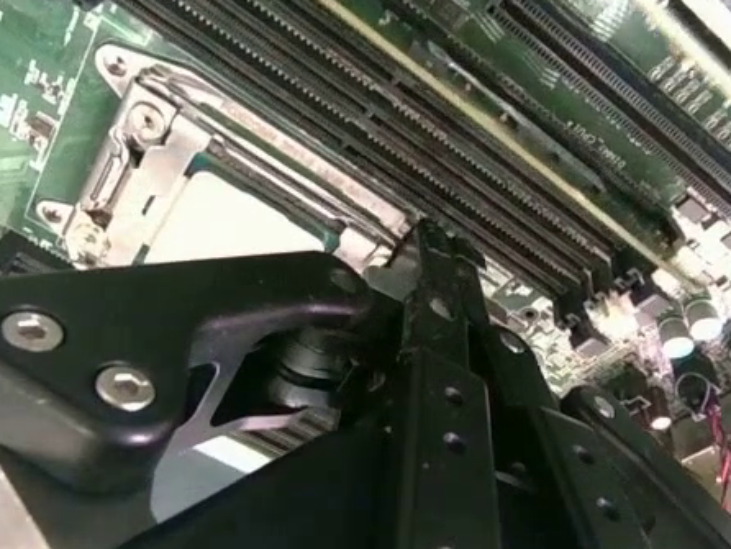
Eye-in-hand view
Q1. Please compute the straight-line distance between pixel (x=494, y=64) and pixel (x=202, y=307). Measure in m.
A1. 0.088 m

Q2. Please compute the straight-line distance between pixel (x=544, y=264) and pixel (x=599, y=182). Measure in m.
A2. 0.033 m

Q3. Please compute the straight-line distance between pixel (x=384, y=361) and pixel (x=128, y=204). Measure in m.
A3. 0.095 m

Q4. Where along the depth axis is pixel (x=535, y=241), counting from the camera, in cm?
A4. 16.5 cm

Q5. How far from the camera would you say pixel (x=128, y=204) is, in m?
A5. 0.174 m

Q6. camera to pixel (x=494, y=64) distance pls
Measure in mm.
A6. 141 mm

